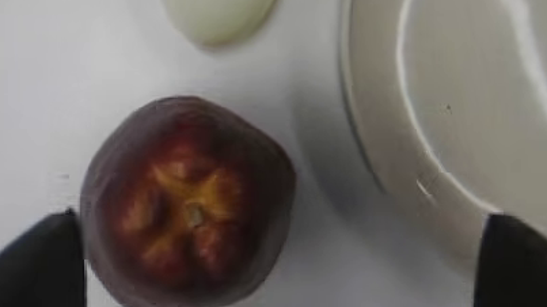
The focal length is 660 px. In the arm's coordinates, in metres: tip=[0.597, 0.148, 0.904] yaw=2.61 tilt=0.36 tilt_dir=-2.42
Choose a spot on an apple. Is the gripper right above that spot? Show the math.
Apple: pixel (187, 207)
Spot straight below the gripper: (256, 213)
Error right in the image ≈ -0.017 m
Error up in the image ≈ 0.003 m
Image right, in the arm's axes = (cos(yaw), sin(yaw)) = (cos(2.61), sin(2.61)) = (-0.862, 0.507)
Image up, in the arm's axes = (-sin(yaw), cos(yaw)) = (-0.507, -0.862)
Move = error right × image right + error up × image up = -0.017 × (-0.862, 0.507) + 0.003 × (-0.507, -0.862) = (0.013, -0.011) m
Target = tip + move = (0.597, 0.148) + (0.013, -0.011) = (0.610, 0.137) m
Distance to move = √(0.013² + (-0.011)²) = 0.017 m
Lined up (within 0.02 m)? 0.017 < 0.02, so yes
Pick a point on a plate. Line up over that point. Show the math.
Plate: pixel (536, 41)
Spot straight below the gripper: (256, 213)
Error right in the image ≈ 0.110 m
Error up in the image ≈ 0.048 m
Image right, in the arm's axes = (cos(yaw), sin(yaw)) = (cos(2.61), sin(2.61)) = (-0.862, 0.507)
Image up, in the arm's axes = (-sin(yaw), cos(yaw)) = (-0.507, -0.862)
Move = error right × image right + error up × image up = 0.110 × (-0.862, 0.507) + 0.048 × (-0.507, -0.862) = (-0.119, 0.014) m
Target = tip + move = (0.597, 0.148) + (-0.119, 0.014) = (0.478, 0.162) m
Distance to move = √((-0.119)² + 0.014²) = 0.120 m
Lined up to begin with (within 0.02 m)? 0.120 ≥ 0.02, so no
